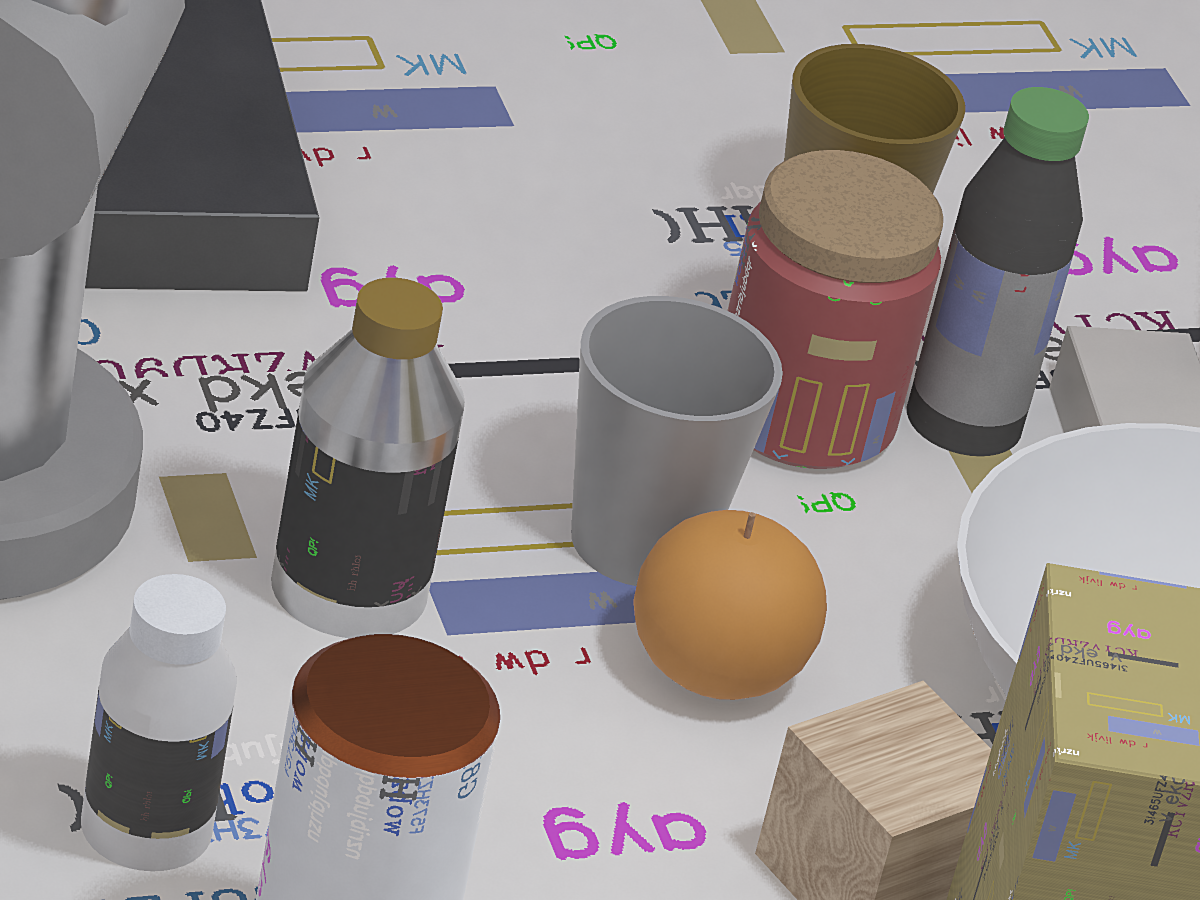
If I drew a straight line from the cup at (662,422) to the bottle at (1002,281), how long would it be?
approx. 0.18 m

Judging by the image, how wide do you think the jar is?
approx. 0.07 m

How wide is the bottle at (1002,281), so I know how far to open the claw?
approx. 0.05 m

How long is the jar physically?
approx. 0.12 m

